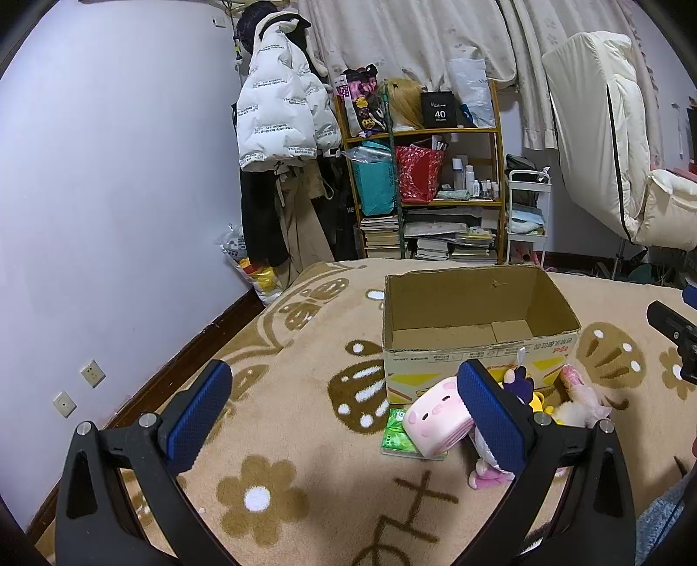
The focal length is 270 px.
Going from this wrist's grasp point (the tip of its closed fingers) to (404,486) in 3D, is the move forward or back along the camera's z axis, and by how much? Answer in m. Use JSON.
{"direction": "forward", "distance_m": 0.093}

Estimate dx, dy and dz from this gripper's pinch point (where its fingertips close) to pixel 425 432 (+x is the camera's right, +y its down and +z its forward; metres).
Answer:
(0.074, 0.101, 0.081)

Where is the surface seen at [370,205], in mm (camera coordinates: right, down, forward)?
(116, -351, 1160)

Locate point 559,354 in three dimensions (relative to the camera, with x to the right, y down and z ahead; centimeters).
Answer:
(25.4, 8.2, 23.4)

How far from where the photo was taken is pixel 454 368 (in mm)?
263

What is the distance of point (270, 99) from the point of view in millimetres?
781

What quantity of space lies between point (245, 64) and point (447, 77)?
3.616ft

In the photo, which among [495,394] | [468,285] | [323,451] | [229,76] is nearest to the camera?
[495,394]

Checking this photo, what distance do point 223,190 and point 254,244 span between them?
0.349m

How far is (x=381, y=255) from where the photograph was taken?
1.275 metres

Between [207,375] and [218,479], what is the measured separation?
283mm

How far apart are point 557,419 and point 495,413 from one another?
0.261 meters

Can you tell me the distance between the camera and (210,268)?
118.2 centimetres

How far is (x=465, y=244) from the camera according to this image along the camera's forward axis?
1.154 metres

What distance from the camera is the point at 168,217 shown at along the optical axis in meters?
0.956

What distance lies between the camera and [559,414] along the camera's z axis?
0.209 metres

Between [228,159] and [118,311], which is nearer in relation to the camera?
[118,311]

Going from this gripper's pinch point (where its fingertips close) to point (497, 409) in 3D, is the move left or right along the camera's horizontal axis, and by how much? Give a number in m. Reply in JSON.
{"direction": "right", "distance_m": 0.049}

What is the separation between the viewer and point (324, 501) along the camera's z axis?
0.219 m

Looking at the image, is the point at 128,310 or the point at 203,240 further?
the point at 203,240

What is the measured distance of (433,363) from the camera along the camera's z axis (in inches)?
10.26

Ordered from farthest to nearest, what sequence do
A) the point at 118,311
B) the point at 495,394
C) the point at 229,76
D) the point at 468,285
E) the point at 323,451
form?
the point at 229,76
the point at 118,311
the point at 468,285
the point at 323,451
the point at 495,394

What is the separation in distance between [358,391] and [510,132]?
1370 mm

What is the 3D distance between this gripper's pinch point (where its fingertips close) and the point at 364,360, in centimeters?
27.5

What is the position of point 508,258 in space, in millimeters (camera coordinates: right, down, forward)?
(741, -117, 1058)

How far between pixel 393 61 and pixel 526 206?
3.118ft

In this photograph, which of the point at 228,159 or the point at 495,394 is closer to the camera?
the point at 495,394
